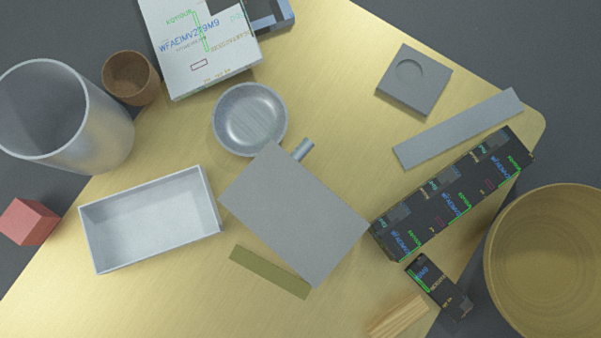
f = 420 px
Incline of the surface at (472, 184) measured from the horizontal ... 0 deg
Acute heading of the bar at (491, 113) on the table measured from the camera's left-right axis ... 27 deg
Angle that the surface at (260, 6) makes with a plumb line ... 90 deg
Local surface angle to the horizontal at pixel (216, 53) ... 12 deg
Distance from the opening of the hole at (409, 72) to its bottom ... 0.3 centimeters
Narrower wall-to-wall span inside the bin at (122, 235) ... 6.8 centimeters
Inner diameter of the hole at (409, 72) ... 3.0 centimeters
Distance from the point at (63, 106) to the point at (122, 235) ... 15.3 centimeters
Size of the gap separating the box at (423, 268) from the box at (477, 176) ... 1.2 centimeters
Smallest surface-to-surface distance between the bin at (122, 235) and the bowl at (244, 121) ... 3.0 centimeters
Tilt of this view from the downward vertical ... 9 deg
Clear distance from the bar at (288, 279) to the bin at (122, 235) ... 1.8 centimeters
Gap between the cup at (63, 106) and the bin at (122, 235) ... 3.0 centimeters
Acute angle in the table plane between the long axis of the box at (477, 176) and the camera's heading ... 58 deg
